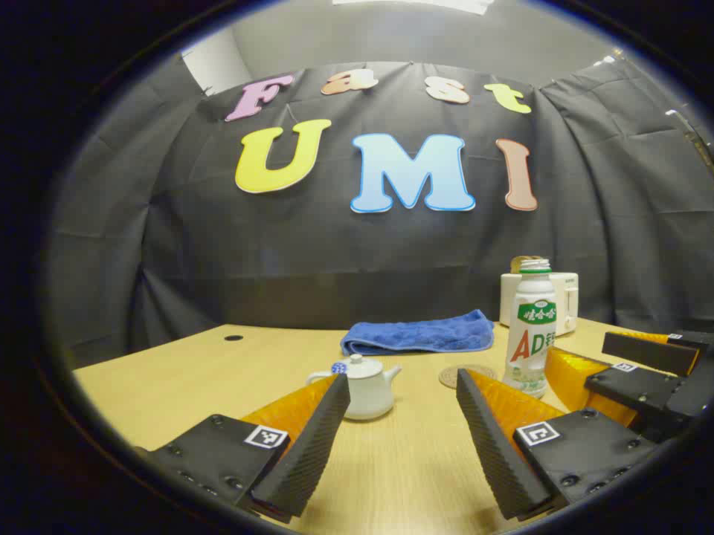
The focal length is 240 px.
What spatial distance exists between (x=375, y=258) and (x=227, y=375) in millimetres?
534

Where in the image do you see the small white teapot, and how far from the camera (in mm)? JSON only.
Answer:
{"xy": [361, 388], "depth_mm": 244}

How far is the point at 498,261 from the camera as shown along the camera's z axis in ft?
2.20

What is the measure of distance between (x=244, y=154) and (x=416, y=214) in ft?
2.27

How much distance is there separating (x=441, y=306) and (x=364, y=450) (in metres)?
0.58

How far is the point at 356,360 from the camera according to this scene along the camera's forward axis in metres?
0.27

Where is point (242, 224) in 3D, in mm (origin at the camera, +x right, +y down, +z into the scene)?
(-406, -166, 757)

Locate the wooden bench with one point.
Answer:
(166, 372)

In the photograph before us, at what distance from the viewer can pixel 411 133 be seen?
0.70 metres

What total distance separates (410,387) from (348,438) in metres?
0.15

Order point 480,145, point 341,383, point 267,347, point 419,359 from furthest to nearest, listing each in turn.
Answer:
point 480,145
point 267,347
point 419,359
point 341,383

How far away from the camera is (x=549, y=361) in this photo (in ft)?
0.37

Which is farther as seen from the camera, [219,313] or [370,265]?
[219,313]

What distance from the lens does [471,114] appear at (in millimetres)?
671

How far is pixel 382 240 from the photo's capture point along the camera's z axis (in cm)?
71.0

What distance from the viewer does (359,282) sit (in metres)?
0.72

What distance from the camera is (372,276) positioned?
2.347ft

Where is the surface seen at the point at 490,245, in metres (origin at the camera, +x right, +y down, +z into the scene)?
(0.416, -0.082, 0.672)

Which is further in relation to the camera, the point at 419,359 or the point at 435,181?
the point at 435,181
